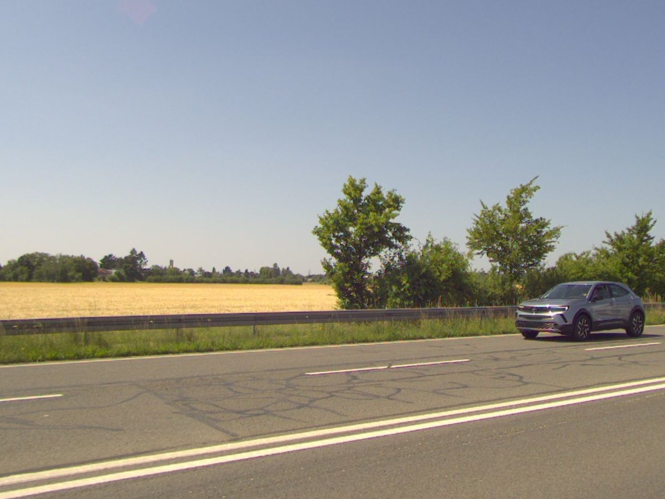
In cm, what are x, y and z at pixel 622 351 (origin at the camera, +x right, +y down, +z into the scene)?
(566, 192, 1146)

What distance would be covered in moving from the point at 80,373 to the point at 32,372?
0.81 meters

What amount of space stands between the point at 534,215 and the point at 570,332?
13.6 metres

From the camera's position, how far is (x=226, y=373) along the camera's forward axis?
880 centimetres

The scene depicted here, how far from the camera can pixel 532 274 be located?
29.3 metres

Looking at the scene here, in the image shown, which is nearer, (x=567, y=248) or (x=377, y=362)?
(x=377, y=362)

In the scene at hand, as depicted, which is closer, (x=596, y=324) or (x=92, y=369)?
(x=92, y=369)

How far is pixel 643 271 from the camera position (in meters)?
33.4

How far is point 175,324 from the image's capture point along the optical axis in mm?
13218

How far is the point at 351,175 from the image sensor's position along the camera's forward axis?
23546mm

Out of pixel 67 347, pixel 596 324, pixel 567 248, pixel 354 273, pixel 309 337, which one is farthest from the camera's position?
pixel 567 248

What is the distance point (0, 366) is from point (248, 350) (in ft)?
15.1

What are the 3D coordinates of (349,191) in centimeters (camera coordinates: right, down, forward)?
(66, -210, 2217)

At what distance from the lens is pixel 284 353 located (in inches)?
443

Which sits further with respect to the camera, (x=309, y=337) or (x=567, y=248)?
(x=567, y=248)

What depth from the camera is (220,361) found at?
10.00m

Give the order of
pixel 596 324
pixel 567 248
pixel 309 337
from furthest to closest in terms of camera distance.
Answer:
pixel 567 248, pixel 596 324, pixel 309 337

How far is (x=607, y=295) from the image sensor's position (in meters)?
15.9

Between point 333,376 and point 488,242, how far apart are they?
22059 mm

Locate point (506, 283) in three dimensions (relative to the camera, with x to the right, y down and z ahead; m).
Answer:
(8.14, 1.55, 27.35)

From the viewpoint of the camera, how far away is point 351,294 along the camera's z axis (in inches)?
878

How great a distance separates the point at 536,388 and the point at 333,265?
15504 mm

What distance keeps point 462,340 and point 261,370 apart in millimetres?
6493
